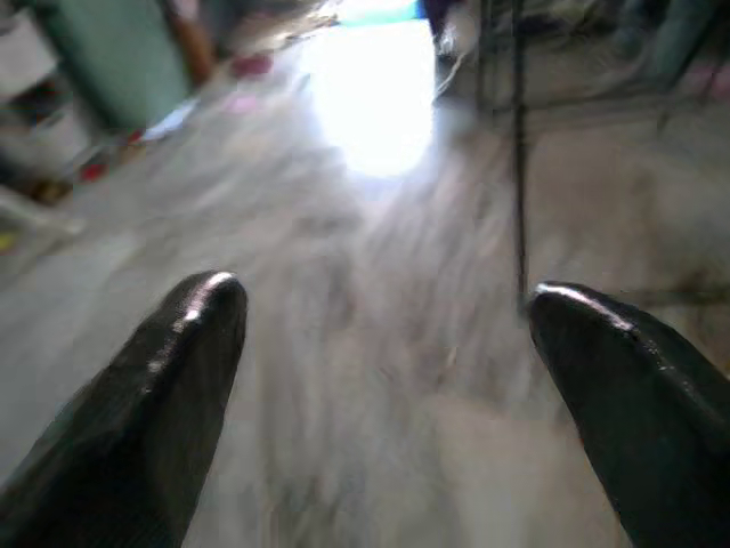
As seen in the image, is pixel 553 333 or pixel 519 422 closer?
pixel 553 333

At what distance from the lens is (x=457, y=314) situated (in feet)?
3.211

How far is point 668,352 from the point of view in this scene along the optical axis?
6.9 centimetres

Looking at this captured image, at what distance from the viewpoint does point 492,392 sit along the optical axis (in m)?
0.858

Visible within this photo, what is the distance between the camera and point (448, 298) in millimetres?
1011

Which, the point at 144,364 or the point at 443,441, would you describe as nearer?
the point at 144,364

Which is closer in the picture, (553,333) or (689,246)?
(553,333)

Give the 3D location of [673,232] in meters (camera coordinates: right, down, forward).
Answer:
(0.646, -0.096, 1.018)

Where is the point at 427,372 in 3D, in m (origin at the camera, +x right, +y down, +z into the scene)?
(0.100, 0.185, 0.902)

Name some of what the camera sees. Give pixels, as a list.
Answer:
- thin black rack leg (519, 150)

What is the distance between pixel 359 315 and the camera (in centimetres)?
102.2

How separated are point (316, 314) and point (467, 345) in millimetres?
337

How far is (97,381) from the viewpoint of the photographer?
6.3cm

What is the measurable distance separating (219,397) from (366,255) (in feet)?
3.484

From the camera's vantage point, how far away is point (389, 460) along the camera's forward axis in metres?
0.812

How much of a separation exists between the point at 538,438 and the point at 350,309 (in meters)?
0.455

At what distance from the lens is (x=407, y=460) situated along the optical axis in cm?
80.7

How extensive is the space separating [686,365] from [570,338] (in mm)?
25
